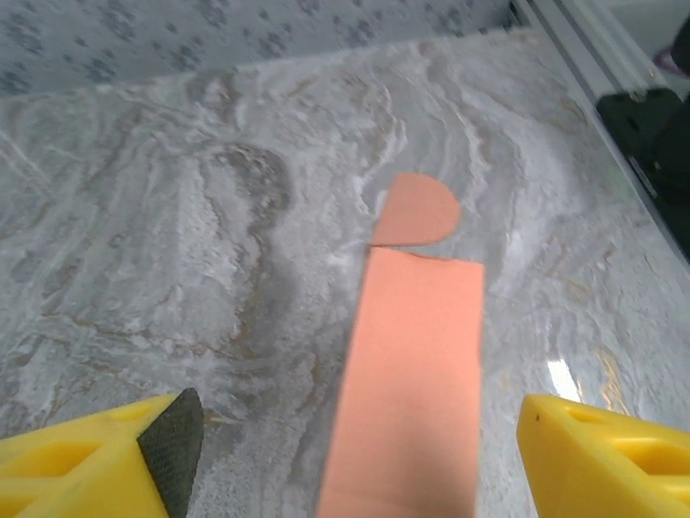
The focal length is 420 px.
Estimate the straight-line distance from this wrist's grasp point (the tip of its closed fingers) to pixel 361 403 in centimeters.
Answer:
3.0

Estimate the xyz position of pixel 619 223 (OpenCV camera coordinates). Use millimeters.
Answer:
(212, -28, 330)

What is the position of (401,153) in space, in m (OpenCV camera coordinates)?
(0.047, -0.097, 0.389)

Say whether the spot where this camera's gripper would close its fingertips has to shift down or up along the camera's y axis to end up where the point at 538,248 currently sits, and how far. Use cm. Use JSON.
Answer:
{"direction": "up", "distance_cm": 4.3}

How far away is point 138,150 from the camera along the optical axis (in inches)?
16.62

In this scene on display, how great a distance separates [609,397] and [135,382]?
1.032 ft

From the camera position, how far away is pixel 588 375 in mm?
271

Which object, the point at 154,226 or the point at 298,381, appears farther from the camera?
the point at 154,226

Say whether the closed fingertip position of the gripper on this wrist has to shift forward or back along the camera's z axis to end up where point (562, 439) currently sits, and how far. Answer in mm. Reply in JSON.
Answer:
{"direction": "back", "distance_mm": 19}

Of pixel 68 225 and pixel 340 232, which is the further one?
pixel 68 225

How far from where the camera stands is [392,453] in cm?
11.5

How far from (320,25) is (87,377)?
46.8 cm

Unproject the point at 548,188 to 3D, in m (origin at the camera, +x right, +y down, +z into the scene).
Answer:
(0.167, -0.060, 0.354)

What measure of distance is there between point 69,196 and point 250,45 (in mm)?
295

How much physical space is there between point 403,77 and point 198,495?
1.367ft

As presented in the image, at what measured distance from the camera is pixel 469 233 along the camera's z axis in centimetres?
33.6

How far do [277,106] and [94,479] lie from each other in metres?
0.43

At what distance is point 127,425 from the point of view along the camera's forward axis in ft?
0.24

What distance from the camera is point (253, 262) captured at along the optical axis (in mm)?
339

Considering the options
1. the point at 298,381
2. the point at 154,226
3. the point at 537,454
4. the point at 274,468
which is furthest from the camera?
the point at 154,226

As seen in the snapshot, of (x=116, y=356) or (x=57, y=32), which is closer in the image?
(x=116, y=356)

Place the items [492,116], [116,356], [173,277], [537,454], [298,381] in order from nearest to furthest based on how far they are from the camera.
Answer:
[537,454], [298,381], [116,356], [173,277], [492,116]

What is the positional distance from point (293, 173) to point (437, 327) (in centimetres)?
28.4

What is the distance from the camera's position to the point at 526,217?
0.34 metres

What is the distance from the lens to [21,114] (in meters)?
0.47

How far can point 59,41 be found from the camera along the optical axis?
513mm

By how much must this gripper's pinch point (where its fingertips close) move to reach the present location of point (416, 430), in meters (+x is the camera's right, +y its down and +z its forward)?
(0.017, 0.012, 0.025)
